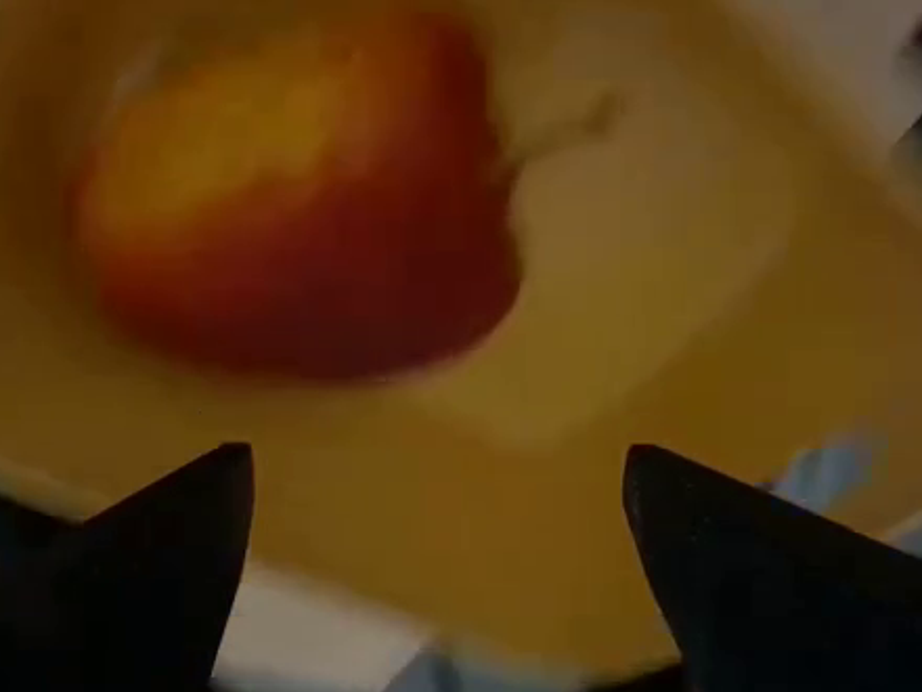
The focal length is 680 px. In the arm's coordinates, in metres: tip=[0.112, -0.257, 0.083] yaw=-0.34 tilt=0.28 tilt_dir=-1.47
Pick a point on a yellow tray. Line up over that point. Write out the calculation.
Yellow tray: pixel (755, 315)
Going straight down, the gripper lands at: (385, 237)
Offset right in the picture ≈ 0.101 m
Offset up in the picture ≈ -0.017 m
Picture right, in the arm's axes = (cos(yaw), sin(yaw)) = (cos(-0.34), sin(-0.34)) = (0.943, -0.333)
Picture up, in the arm's axes = (-sin(yaw), cos(yaw)) = (0.333, 0.943)
Move = offset right · picture right + offset up · picture up = 0.101 · (0.943, -0.333) + (-0.017) · (0.333, 0.943) = (0.090, -0.050) m
New position = tip + move = (0.112, -0.257) + (0.090, -0.050) = (0.202, -0.307) m
Length of the move = √(0.090² + (-0.050)²) = 0.103 m
Already lined up (within 0.02 m)? 0.103 ≥ 0.02, so no
